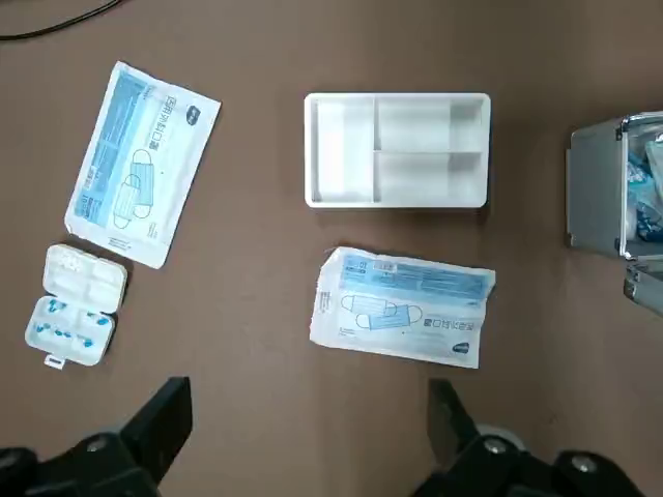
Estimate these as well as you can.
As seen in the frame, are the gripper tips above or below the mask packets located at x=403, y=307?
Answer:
Below.
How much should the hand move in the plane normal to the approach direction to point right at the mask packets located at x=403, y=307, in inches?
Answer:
Right by 3.9in, then down by 2.9in.
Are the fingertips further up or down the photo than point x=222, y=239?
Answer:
Down.
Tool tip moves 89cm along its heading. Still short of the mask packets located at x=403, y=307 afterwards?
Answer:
No.
